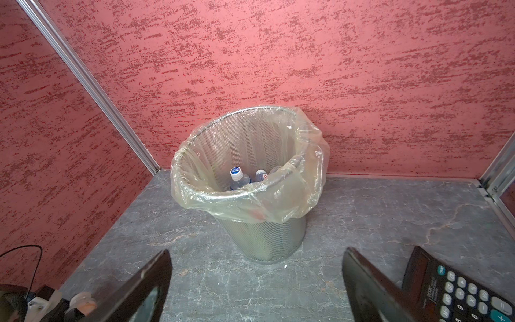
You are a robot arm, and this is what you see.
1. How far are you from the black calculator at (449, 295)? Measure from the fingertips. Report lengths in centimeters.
The black calculator at (449, 295) is 44.4 cm away.
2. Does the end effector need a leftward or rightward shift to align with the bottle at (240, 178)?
Left, no doubt.
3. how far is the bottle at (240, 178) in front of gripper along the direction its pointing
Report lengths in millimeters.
329 mm from the fingertips.
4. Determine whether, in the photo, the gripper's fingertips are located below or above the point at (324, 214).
In the photo, the gripper's fingertips are below the point at (324, 214).
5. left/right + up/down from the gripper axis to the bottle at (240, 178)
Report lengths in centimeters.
Move 3.1 cm to the left and 16.7 cm down.
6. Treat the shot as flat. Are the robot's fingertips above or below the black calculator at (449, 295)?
In the shot, the robot's fingertips are above the black calculator at (449, 295).
